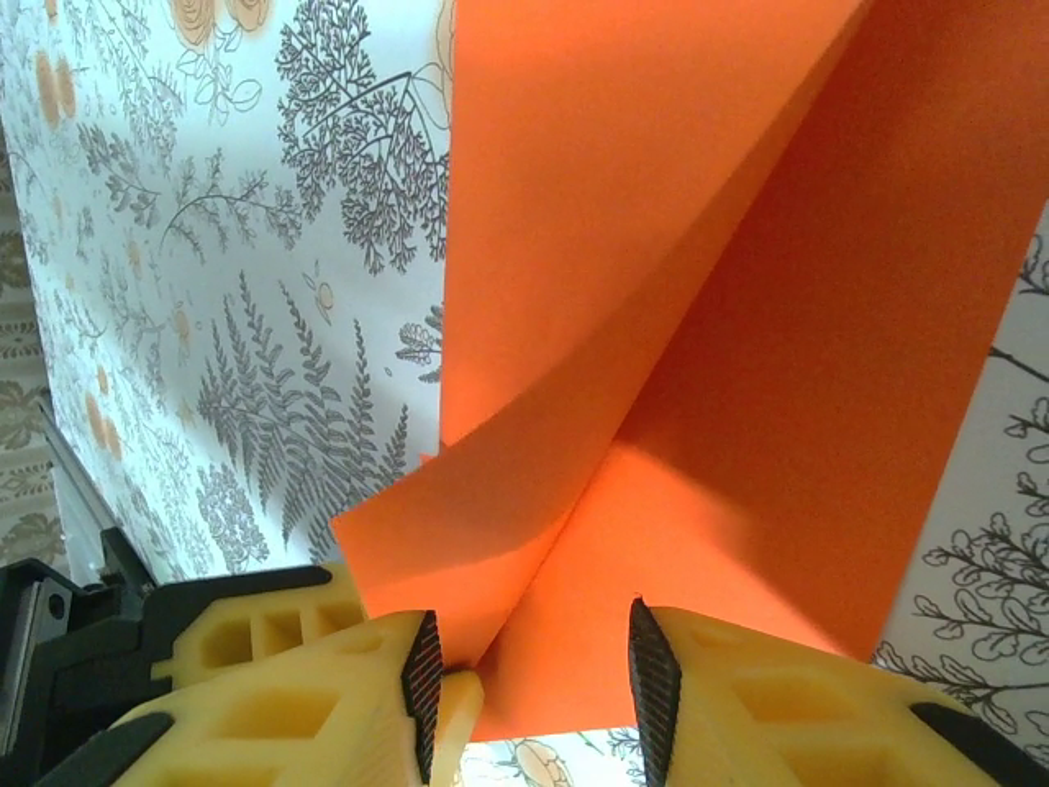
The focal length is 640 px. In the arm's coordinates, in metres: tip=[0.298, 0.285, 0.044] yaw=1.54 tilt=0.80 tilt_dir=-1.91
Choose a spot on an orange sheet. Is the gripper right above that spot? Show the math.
Orange sheet: pixel (759, 492)
Where the gripper would land: (657, 562)
Offset right in the picture ≈ 0.017 m
Offset up in the picture ≈ 0.018 m
Picture right, in the arm's axes = (cos(yaw), sin(yaw)) = (cos(1.54), sin(1.54)) = (0.031, 1.000)
Picture up, in the arm's axes = (-sin(yaw), cos(yaw)) = (-1.000, 0.031)
Move = offset right × picture right + offset up × picture up = 0.017 × (0.031, 1.000) + 0.018 × (-1.000, 0.031) = (-0.017, 0.018) m
Goal = tip + move = (0.298, 0.285) + (-0.017, 0.018) = (0.281, 0.303) m
Length of the move = √((-0.017)² + 0.018²) = 0.025 m
Lined up (within 0.02 m)? 0.025 ≥ 0.02, so no
